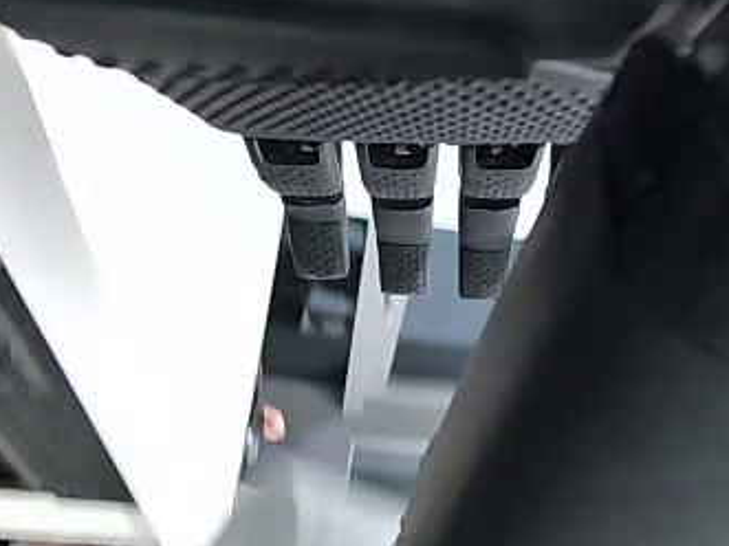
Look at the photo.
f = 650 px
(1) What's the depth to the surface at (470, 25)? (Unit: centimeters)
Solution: 5.1 centimetres.
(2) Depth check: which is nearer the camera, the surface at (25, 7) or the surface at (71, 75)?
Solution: The surface at (25, 7).
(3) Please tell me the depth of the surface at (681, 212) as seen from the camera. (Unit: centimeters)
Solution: 4.0 centimetres.
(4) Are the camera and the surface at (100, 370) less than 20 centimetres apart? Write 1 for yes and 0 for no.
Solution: 0
